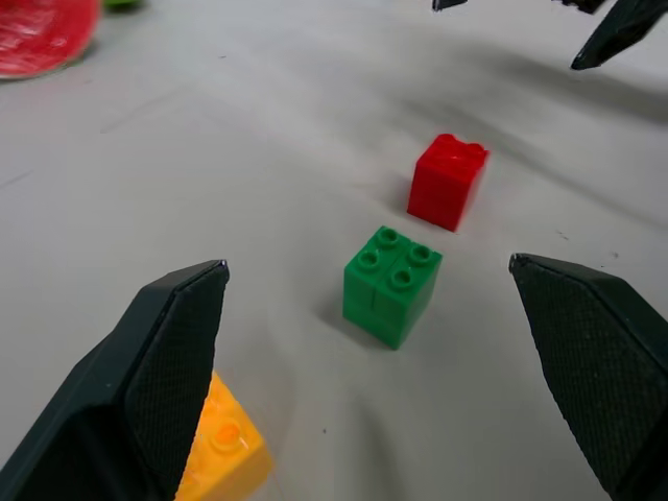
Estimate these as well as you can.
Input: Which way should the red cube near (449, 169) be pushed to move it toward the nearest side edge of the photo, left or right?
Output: right
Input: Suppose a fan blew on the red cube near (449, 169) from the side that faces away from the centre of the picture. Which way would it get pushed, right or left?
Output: left
